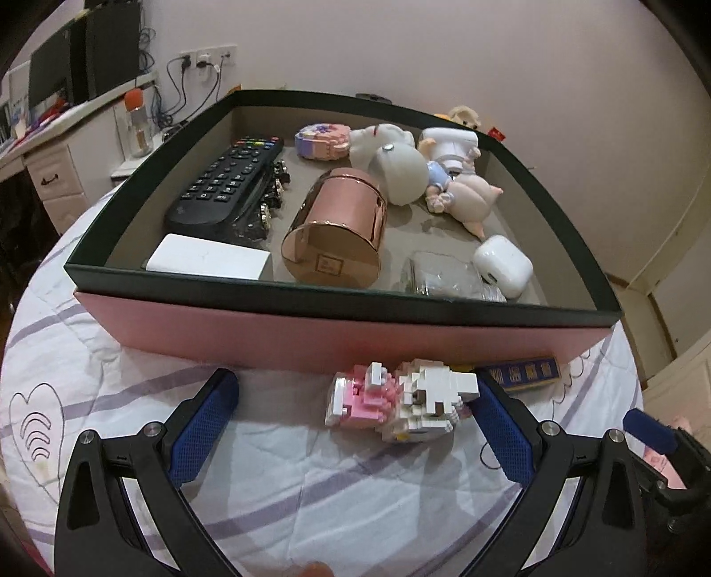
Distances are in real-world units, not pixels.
**Question:** Pixel x=406, y=183 is how far from pixel x=477, y=120?
**Answer:** 32.1 inches

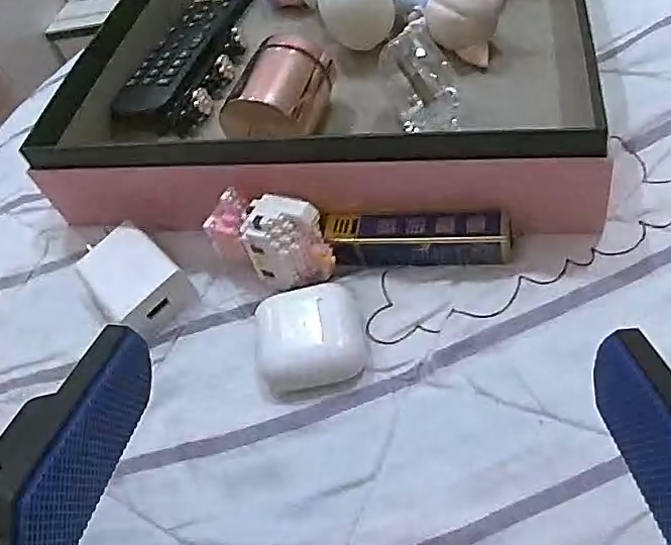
**Question:** Pixel x=24, y=318 is how far from pixel x=574, y=443?
**Answer:** 10.5 inches

